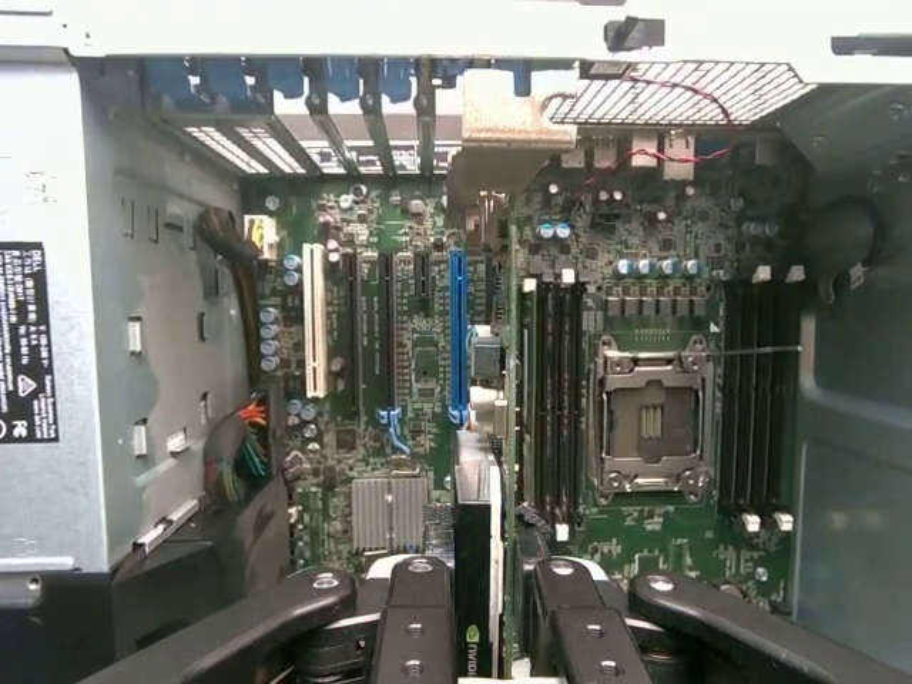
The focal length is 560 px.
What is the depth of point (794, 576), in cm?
34.4
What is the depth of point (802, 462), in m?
0.337
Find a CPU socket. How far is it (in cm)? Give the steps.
Pixel: (650, 428)
Opposite edges: (651, 352), (651, 490)
Span in pixels = 490 - 352 = 138 px
Actual span ≈ 8.3 cm
Distance from the camera = focal length · actual span / span in pixels = 560 · 8.3 / 138 = 33.7 cm
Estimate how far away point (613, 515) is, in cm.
34.1
